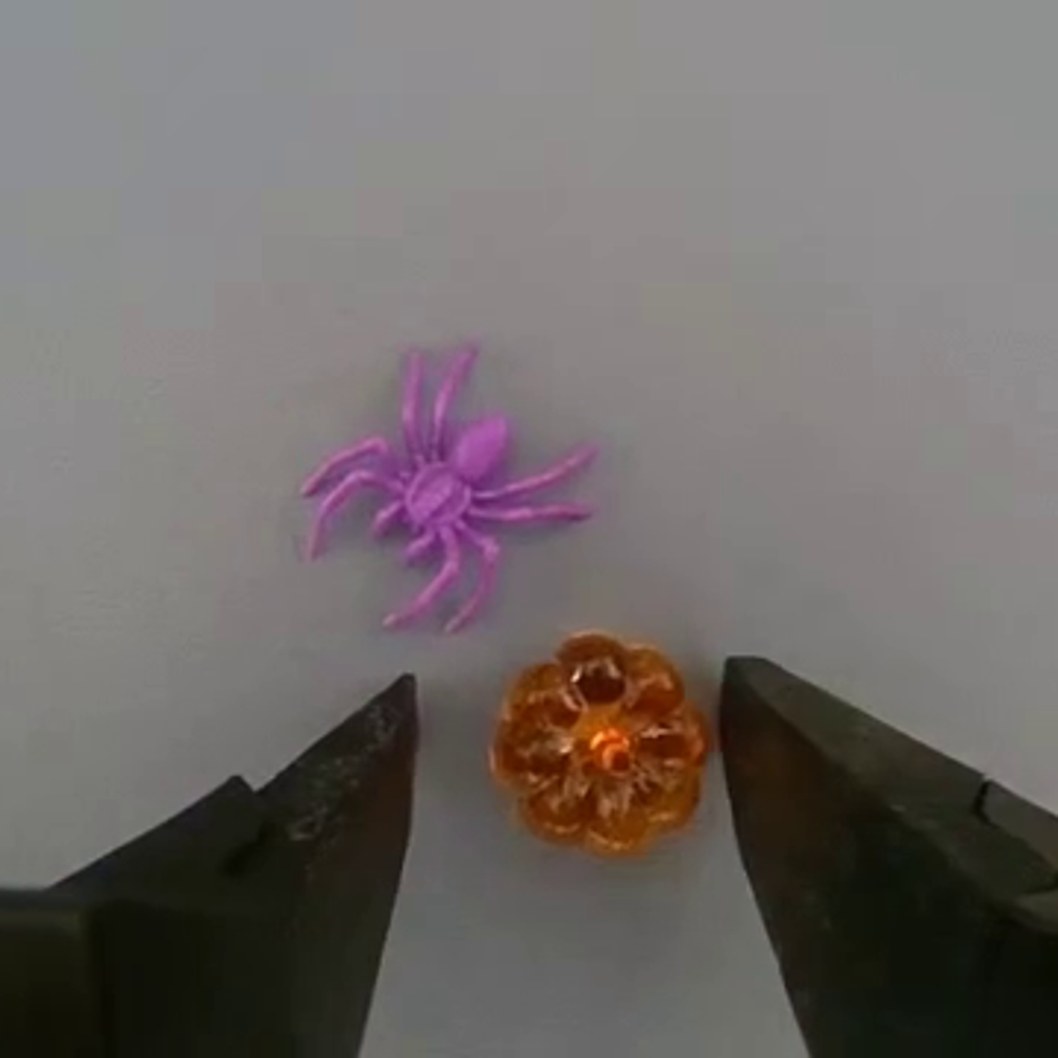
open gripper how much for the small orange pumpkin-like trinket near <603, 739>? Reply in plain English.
Width-wise, the small orange pumpkin-like trinket near <603, 739> comes in at 2.1 cm.
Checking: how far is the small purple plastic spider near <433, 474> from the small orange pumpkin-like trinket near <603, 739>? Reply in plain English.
Going straight from the small purple plastic spider near <433, 474> to the small orange pumpkin-like trinket near <603, 739> covers 3.4 cm.
